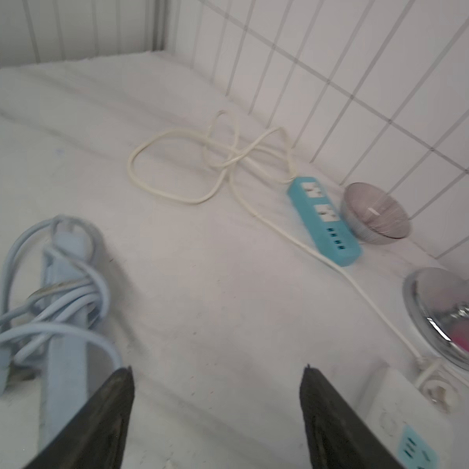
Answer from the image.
Q1. from the fingertips, is the power strip at 403,419 under 600 millimeters away
A1. Yes

